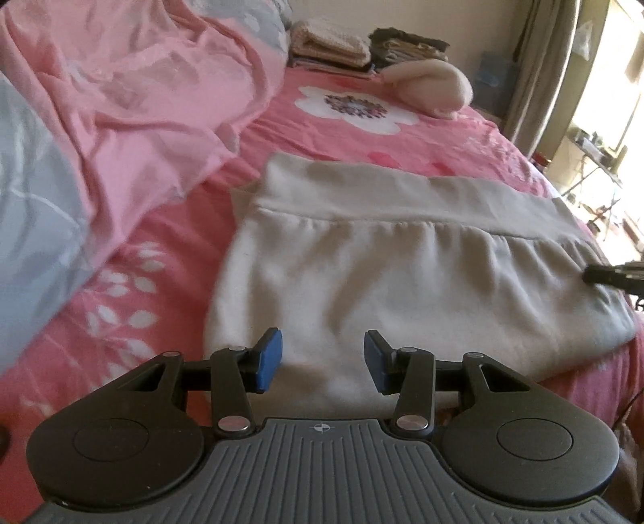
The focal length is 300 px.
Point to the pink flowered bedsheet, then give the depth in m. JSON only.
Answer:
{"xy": [169, 226], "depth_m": 0.235}

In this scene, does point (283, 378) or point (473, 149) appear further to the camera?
point (473, 149)

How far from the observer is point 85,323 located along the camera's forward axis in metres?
0.162

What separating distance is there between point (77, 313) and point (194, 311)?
0.314ft

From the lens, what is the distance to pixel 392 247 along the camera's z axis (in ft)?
0.745

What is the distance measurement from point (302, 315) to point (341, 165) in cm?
16.6

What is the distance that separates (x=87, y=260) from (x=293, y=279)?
16.4 cm

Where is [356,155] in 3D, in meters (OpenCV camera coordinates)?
(0.045, -0.151, 0.388)

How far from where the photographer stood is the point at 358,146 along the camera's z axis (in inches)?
16.21

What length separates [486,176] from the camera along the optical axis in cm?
42.7

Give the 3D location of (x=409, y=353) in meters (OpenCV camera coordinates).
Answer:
(0.031, 0.031, 0.104)

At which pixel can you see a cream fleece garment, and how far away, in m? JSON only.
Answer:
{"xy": [382, 262], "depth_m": 0.221}

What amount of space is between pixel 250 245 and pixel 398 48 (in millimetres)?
896

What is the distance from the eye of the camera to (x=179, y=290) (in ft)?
0.646

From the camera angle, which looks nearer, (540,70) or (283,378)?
(283,378)

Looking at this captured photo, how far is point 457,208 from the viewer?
10.63 inches

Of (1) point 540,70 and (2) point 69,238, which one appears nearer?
(2) point 69,238

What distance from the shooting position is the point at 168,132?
0.870ft

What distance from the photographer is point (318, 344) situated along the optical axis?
17.5cm
